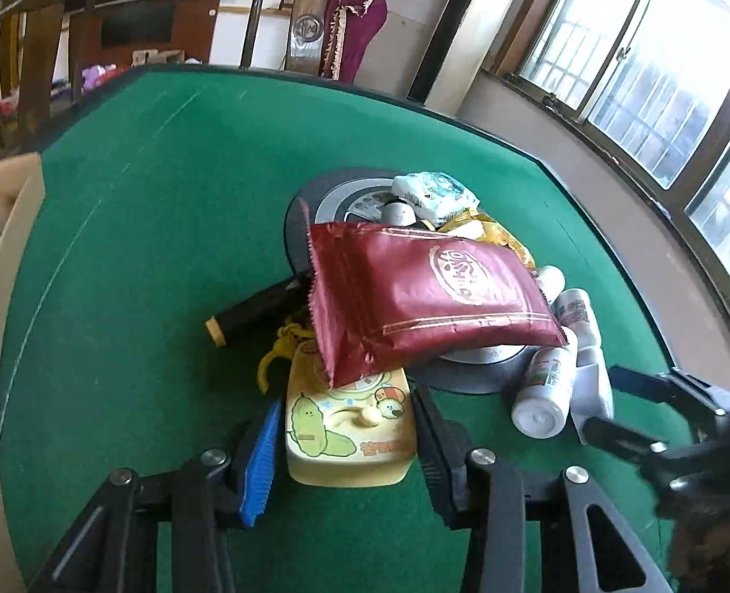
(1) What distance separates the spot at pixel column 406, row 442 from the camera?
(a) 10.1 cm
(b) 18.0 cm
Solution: a
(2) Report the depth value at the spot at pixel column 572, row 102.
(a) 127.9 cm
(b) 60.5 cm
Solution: a
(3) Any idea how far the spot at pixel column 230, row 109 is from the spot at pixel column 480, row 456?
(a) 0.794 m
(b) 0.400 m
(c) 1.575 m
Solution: b
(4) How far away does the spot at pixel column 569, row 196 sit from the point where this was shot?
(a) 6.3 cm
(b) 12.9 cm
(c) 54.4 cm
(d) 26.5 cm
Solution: c
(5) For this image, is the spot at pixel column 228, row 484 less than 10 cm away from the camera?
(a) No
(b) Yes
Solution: b
